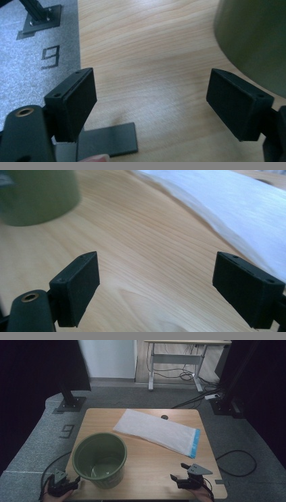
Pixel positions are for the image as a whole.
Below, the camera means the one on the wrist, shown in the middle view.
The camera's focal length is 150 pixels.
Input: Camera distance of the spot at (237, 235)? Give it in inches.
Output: 8.8in.
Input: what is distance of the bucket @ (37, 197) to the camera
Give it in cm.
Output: 24.8cm.
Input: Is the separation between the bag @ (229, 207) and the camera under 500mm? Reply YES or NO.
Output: YES.
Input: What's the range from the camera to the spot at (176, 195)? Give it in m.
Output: 0.323m.
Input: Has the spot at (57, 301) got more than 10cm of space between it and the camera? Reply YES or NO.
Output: NO.
